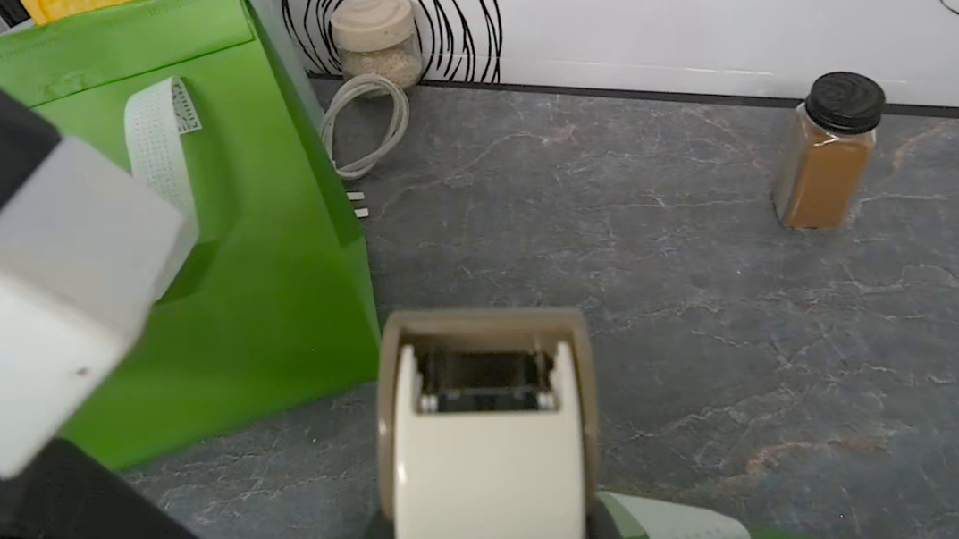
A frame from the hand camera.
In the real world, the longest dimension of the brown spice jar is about 11.1 centimetres.
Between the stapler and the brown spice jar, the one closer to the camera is the stapler.
